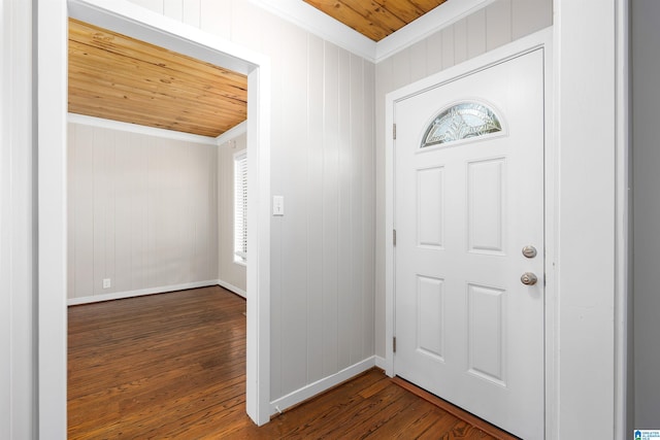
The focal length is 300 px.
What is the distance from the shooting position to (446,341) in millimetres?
1878

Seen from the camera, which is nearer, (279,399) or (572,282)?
(572,282)

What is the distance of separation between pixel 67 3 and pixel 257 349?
70.5 inches

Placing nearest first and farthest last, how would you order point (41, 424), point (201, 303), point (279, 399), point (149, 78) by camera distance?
point (41, 424) < point (279, 399) < point (149, 78) < point (201, 303)

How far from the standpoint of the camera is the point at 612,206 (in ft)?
1.57

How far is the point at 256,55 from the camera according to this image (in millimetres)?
1680

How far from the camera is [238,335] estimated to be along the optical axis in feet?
9.97

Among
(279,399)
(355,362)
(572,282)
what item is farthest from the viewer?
(355,362)

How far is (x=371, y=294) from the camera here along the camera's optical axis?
2.31m

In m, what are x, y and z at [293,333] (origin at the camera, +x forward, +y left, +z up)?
(1.87, 0.23, -0.70)

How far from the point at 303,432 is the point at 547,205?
67.7 inches

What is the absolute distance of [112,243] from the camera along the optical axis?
4320mm

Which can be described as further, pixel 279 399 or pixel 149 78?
pixel 149 78

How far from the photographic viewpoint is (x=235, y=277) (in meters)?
4.75

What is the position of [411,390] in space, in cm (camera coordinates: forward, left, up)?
(200, -55, -113)

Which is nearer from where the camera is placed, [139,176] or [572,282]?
[572,282]

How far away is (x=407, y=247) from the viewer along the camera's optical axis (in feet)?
6.84

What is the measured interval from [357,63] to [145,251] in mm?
4150

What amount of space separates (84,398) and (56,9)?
218 centimetres

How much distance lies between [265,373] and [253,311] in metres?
0.36

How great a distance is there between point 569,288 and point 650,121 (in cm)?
29

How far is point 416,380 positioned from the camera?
2.04 meters

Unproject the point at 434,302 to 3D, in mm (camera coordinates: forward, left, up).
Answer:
(1942, -676, -533)
